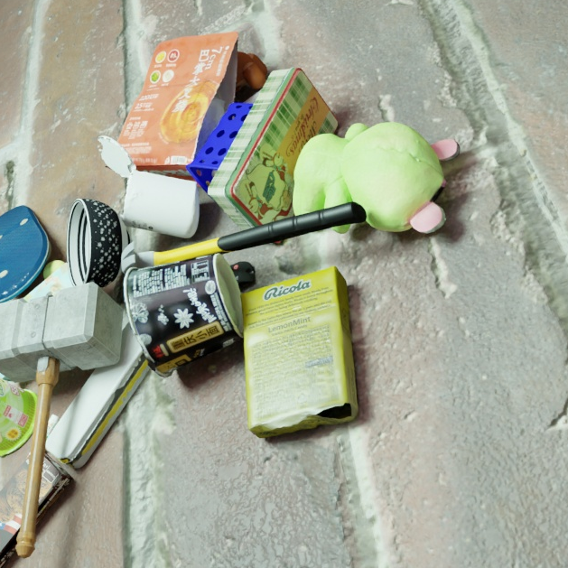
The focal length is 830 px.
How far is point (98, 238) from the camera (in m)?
1.05
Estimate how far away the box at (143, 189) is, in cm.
112.7
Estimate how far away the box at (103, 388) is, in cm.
104.0
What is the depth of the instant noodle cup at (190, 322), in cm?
97.3
